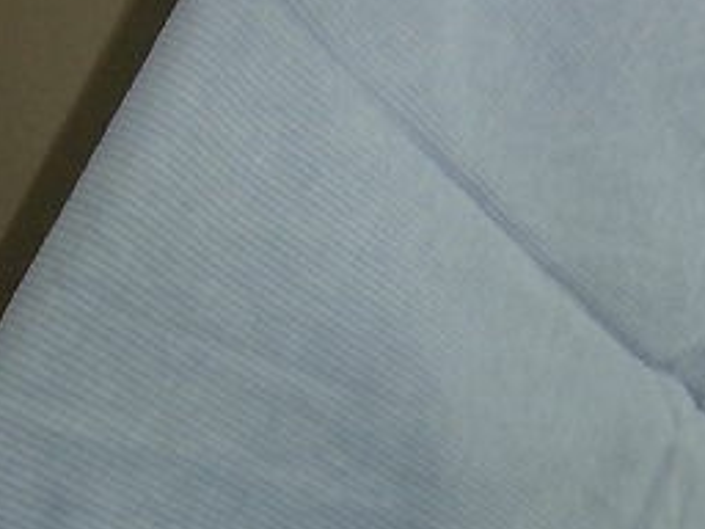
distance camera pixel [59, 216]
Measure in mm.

331 mm

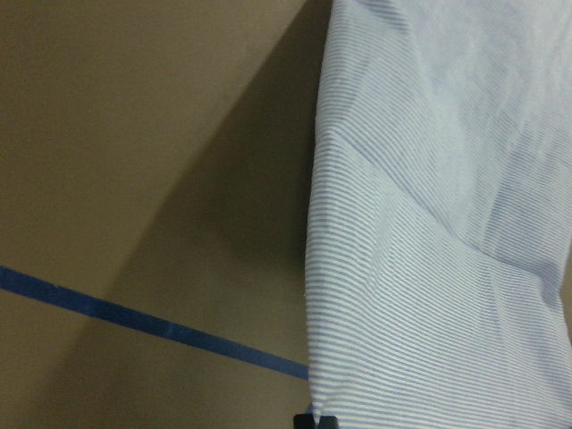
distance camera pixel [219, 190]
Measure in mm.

222 mm

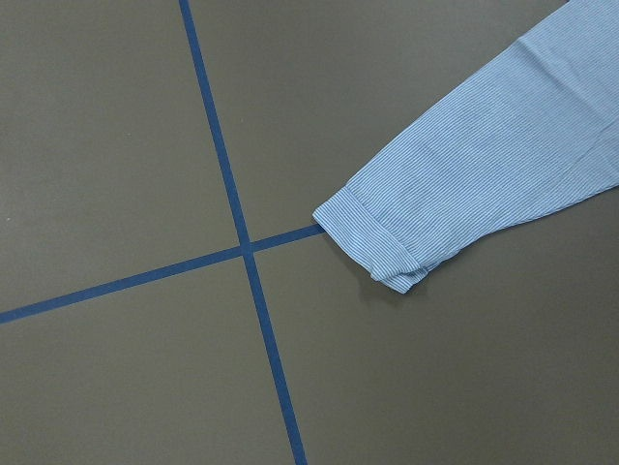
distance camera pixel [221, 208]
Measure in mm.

439 mm

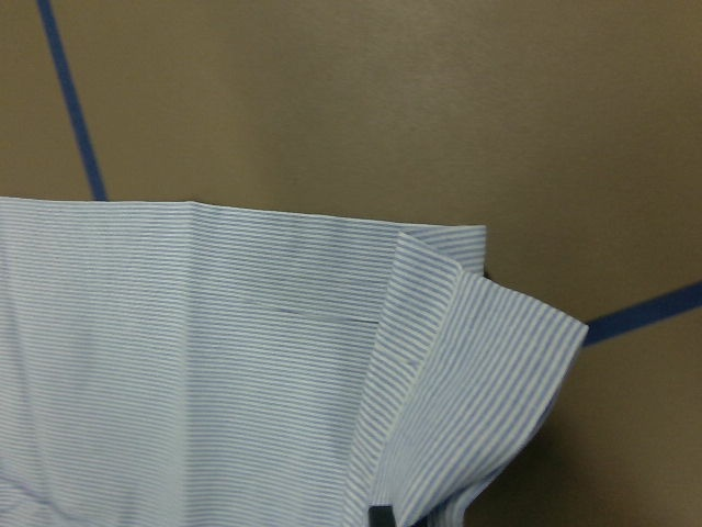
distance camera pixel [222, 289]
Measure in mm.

275 mm

